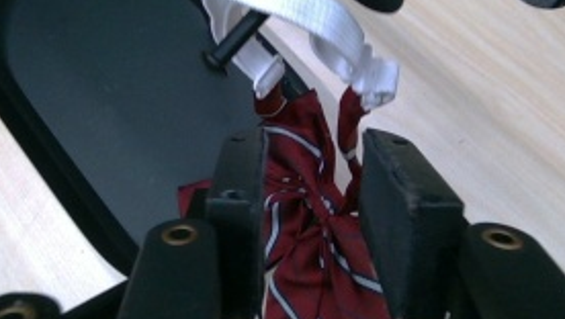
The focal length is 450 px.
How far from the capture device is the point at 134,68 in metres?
0.300

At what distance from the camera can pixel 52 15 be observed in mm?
314

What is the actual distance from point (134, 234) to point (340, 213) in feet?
0.443

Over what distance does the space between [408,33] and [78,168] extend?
237 millimetres

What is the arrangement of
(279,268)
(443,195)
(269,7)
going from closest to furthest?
(443,195)
(269,7)
(279,268)

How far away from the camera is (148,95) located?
0.968ft

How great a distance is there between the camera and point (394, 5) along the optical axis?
0.108 meters

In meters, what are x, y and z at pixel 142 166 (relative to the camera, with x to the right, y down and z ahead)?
(-0.091, 0.004, 0.286)

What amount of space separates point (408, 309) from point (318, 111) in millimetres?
170

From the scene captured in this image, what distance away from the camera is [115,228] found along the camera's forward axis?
0.916 ft

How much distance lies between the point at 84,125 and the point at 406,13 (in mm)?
231

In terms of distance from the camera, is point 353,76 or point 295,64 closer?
point 353,76

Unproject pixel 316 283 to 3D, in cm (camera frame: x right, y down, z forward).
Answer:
(1.7, 6.3, 23.3)

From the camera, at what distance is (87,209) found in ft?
0.924

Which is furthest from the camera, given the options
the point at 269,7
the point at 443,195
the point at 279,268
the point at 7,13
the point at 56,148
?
the point at 7,13

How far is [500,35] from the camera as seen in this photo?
0.292m

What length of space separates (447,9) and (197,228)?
11.12 inches

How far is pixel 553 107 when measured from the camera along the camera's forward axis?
28.0 centimetres

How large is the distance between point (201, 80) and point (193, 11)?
5.3 cm

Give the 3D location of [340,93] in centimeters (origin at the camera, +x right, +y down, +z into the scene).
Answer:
(3.8, -4.4, 29.2)

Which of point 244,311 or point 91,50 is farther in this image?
point 91,50

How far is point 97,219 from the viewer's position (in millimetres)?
280
